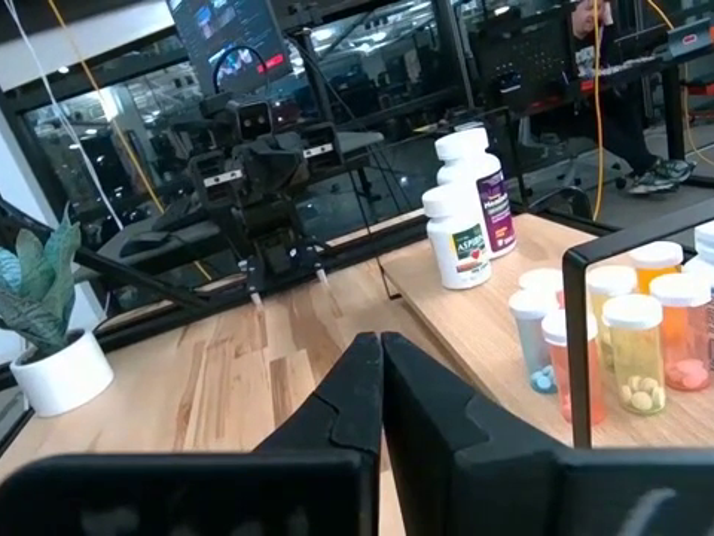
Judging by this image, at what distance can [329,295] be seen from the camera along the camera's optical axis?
0.67 m

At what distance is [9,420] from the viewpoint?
23.38 inches

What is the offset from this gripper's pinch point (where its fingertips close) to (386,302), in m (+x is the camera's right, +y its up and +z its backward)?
(0.029, -0.024, -0.490)

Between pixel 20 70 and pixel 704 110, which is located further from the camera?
pixel 704 110

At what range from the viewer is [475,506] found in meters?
0.05

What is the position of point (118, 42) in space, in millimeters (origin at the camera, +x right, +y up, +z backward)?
(-1581, 1492, -3105)

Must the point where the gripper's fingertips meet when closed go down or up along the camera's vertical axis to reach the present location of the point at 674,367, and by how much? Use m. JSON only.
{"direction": "down", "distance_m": 0.035}

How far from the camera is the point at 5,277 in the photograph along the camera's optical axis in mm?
553

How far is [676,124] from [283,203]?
3047mm

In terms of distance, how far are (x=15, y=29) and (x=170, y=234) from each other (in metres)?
2.91

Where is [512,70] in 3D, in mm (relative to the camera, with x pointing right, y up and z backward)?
(742, 943, -2322)

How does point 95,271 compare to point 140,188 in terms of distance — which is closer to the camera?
point 95,271

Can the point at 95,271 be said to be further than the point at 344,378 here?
Yes

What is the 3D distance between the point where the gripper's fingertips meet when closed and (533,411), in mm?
223

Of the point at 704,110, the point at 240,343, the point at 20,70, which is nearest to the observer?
the point at 240,343

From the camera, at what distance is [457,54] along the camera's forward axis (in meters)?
3.60

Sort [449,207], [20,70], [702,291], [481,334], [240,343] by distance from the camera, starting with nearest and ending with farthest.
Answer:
[702,291], [481,334], [449,207], [240,343], [20,70]

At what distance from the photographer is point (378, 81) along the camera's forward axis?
11.652ft

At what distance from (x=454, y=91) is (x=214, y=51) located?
9.157 ft

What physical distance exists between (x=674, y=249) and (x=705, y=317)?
0.04 m

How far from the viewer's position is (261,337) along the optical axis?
2.003 feet

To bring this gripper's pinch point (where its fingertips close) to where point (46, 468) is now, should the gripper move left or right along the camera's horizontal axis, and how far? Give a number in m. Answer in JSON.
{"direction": "left", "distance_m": 0.029}

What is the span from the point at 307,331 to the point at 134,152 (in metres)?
3.29

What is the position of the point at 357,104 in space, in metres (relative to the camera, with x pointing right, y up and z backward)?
(0.003, 1.208, -3.570)

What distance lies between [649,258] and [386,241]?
1.693ft

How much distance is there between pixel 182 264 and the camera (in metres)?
1.07

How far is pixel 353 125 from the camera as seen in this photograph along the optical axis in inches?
141.20
